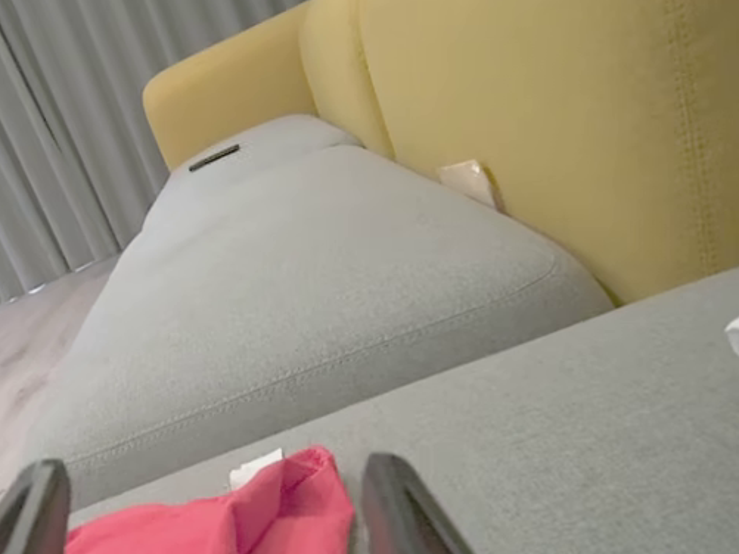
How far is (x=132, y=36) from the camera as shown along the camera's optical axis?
3536 millimetres

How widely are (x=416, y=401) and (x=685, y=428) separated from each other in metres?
0.141

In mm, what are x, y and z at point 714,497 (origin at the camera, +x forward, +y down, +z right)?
(266, 76, 117)

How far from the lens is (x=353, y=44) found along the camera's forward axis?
1.659 meters

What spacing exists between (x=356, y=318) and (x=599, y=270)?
21.8 centimetres

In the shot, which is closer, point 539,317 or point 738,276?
point 738,276

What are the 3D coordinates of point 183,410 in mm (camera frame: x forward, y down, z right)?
(605, 112, -157)

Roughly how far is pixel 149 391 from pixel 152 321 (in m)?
0.165

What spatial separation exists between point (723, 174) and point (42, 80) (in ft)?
11.654

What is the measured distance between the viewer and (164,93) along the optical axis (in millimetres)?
2837

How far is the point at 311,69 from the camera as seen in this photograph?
2.493 metres

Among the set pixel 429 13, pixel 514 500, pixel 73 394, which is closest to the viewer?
pixel 514 500

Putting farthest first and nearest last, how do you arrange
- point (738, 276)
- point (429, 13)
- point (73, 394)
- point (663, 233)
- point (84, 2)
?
point (84, 2) → point (429, 13) → point (73, 394) → point (663, 233) → point (738, 276)

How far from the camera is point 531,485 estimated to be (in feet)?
0.977

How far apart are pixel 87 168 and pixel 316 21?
1.918 metres

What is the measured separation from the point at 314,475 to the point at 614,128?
406 millimetres

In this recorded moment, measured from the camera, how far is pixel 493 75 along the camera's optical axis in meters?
0.844

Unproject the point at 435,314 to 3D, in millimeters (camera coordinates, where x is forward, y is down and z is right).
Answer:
(628, 32, 53)

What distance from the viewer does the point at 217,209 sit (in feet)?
4.162

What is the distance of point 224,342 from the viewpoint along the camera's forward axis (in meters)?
0.664

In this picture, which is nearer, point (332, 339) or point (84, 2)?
point (332, 339)

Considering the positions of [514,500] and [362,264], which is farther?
[362,264]

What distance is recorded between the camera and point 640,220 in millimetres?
624
